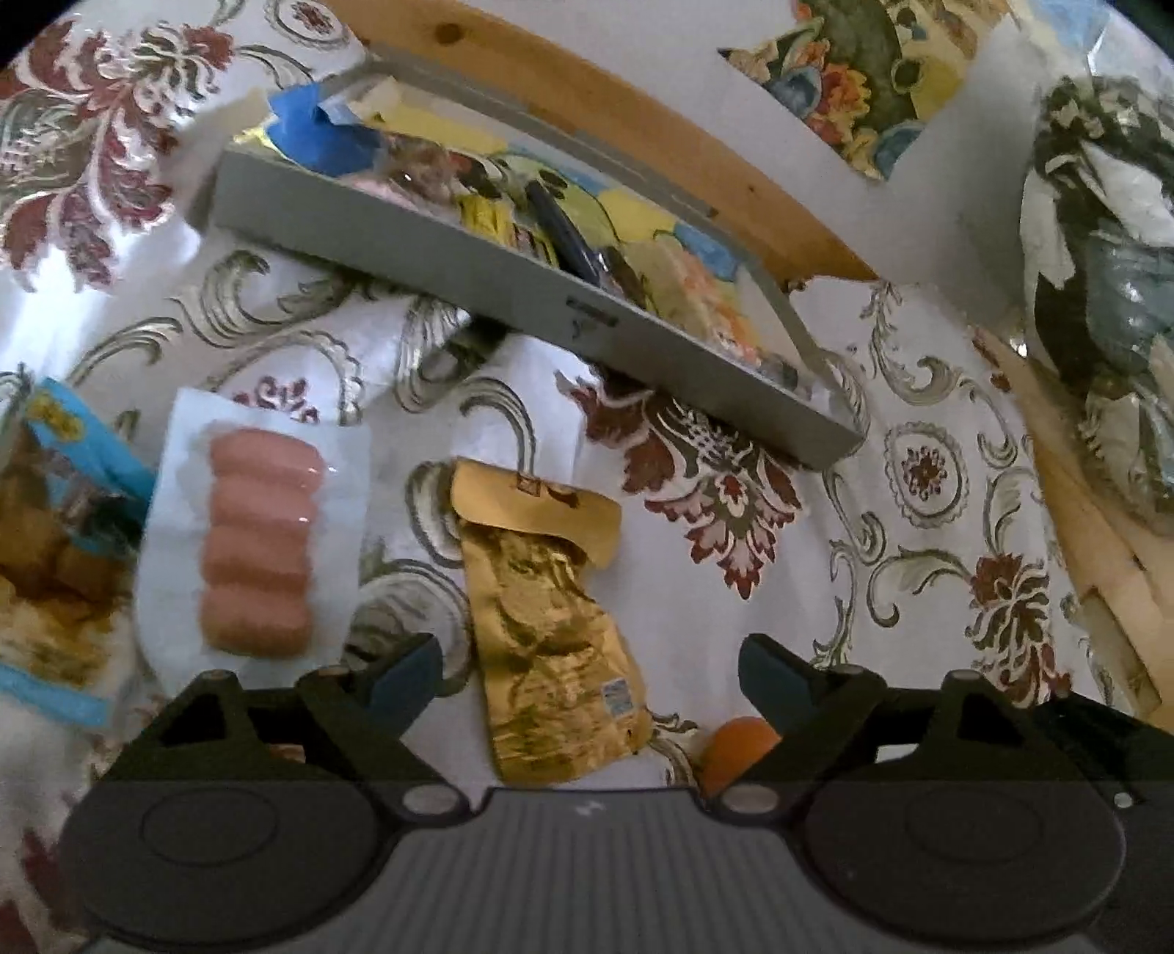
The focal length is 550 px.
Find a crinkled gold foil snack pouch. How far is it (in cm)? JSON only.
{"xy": [564, 687], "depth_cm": 16.6}
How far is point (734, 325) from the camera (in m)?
0.270
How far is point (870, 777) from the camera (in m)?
0.059
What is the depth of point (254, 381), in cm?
14.7
